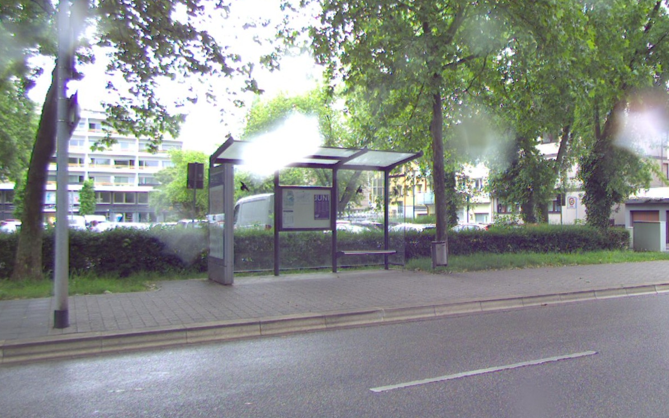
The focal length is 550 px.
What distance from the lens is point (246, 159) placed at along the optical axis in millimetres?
12772

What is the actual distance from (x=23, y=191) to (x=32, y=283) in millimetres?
1908

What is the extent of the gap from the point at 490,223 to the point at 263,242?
816 cm

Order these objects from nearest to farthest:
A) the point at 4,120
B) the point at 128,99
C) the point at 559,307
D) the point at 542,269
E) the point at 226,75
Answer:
the point at 559,307 → the point at 542,269 → the point at 226,75 → the point at 128,99 → the point at 4,120

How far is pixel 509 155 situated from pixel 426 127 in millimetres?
12258

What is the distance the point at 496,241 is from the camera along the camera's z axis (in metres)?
18.5

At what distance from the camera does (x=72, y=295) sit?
31.0 ft

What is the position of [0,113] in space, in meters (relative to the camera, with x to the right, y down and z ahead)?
(-28.28, -7.79, 49.41)

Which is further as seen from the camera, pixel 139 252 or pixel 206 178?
pixel 139 252

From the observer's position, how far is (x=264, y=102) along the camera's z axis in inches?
1841

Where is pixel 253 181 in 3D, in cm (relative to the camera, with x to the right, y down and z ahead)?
(-957, -314, 6718)

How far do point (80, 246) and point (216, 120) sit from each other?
14.0 ft

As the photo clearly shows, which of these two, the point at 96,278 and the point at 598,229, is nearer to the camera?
the point at 96,278

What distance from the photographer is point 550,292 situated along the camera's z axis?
33.9 ft

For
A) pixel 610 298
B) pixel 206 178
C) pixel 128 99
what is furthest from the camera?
pixel 128 99

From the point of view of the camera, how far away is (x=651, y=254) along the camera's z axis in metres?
17.0

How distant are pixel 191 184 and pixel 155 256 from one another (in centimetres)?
207

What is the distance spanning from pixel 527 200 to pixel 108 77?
730 inches

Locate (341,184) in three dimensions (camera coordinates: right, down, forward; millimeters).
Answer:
(702, -2104, 49365)

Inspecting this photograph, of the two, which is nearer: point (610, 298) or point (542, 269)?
point (610, 298)

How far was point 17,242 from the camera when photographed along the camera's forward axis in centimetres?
1134

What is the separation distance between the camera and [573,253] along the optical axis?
1595cm

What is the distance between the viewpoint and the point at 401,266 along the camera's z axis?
13.8 m
